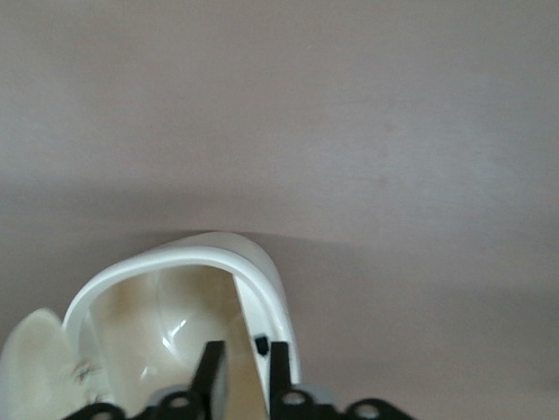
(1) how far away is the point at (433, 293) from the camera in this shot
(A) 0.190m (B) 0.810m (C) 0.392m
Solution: (C)
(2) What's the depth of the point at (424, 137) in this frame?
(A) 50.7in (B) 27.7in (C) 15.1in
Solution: (C)
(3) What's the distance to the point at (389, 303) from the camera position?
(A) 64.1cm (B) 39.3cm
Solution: (B)
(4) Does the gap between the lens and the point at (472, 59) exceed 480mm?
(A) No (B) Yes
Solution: (A)
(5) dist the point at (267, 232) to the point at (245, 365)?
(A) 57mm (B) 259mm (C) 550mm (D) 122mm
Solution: (D)
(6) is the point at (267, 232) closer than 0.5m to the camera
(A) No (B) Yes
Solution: (B)
